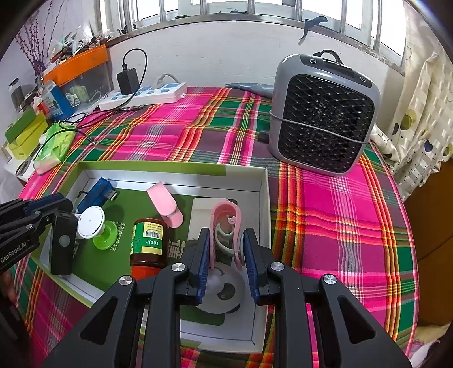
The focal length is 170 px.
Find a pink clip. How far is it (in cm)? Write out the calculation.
Pixel: (161, 197)
Edges: (157, 211), (175, 200)
Apparent size = √((175 - 157)² + (211 - 200)²) = 21 px
Actual size ≈ 1.8 cm
Distance = focal length × actual size / apparent size = 170 × 1.8 / 21 = 14.6 cm
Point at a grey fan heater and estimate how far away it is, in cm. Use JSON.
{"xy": [324, 105], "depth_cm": 13.0}
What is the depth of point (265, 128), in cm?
26.0
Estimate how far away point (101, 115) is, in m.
0.34
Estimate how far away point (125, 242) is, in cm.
14.3
